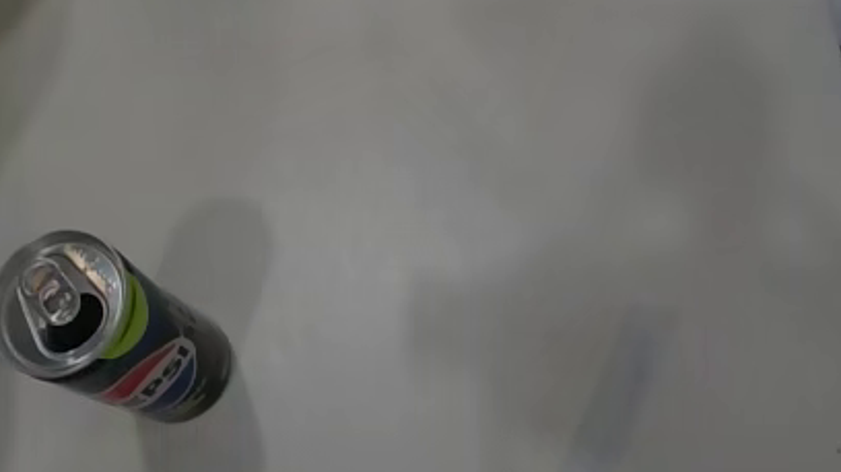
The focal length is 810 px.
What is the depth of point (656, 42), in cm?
36.8
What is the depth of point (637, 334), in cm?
33.2
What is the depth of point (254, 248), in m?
0.38
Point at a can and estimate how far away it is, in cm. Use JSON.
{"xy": [110, 334], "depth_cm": 26.8}
